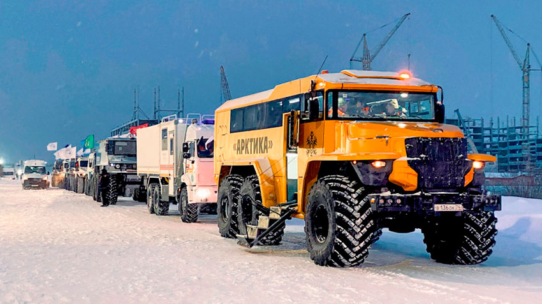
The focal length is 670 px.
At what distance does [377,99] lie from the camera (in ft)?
40.0

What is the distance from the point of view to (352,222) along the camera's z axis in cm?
1061

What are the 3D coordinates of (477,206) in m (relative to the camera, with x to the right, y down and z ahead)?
(3.36, 0.89, 10.85)

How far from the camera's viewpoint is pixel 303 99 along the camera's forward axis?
12820mm

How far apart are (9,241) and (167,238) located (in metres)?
3.55

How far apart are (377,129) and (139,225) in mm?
10080

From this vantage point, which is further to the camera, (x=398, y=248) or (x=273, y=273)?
(x=398, y=248)

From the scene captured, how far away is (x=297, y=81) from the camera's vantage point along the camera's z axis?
13.2 meters

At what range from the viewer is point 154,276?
10.2 metres

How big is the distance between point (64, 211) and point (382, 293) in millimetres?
19195

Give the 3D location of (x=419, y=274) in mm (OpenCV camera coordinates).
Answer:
(2354, 1944, 10609)

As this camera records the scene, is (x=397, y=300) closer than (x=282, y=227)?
Yes

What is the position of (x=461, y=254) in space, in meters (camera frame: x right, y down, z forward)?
(3.30, 1.78, 11.55)

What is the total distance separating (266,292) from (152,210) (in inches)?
643

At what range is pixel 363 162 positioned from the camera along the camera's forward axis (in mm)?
10742

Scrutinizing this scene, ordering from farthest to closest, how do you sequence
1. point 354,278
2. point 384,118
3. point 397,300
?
point 384,118
point 354,278
point 397,300

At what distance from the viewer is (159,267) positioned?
11164mm

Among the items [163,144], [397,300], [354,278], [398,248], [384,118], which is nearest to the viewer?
[397,300]

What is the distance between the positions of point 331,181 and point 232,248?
11.9ft

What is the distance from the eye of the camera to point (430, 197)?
10.6 m

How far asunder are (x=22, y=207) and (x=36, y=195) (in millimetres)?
13278

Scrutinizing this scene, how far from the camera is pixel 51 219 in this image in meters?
21.3

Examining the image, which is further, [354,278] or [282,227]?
[282,227]
